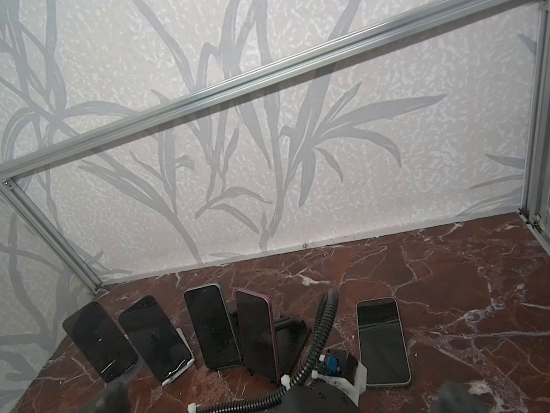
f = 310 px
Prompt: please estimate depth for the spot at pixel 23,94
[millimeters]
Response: 702 mm.

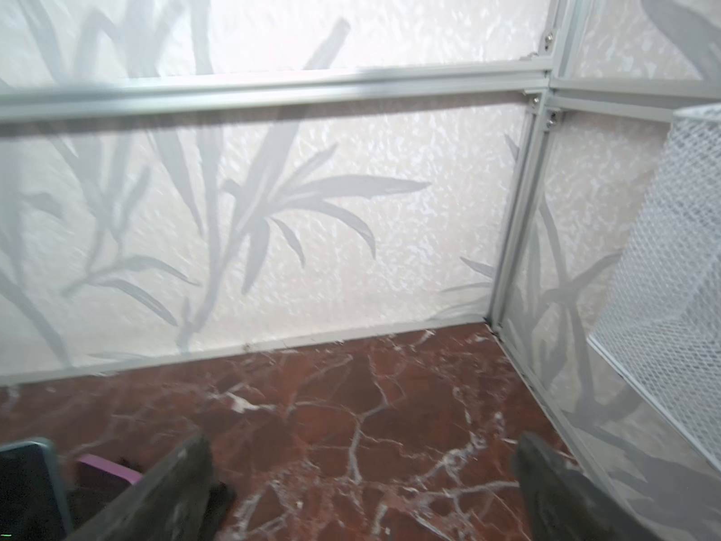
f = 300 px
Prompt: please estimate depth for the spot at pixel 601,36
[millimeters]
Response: 354 mm.

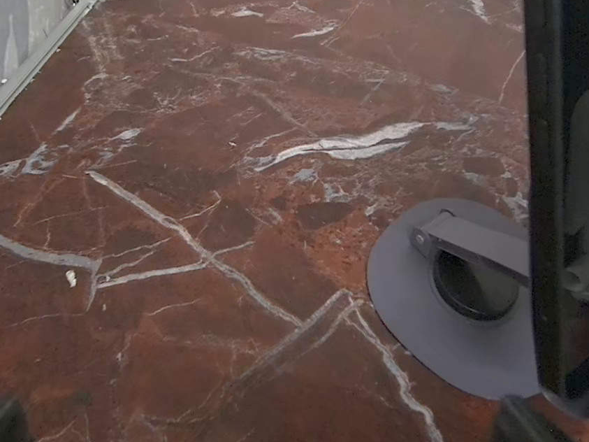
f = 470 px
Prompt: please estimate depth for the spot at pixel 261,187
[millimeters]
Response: 245 mm.

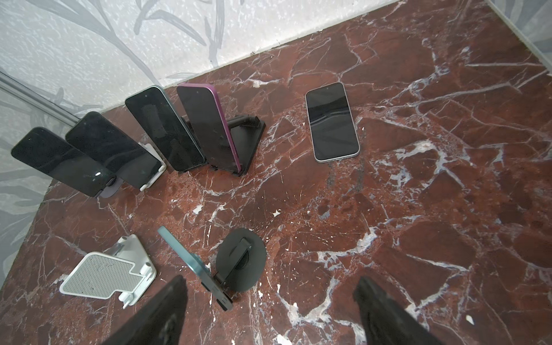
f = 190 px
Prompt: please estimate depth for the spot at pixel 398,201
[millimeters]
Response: 267 mm.

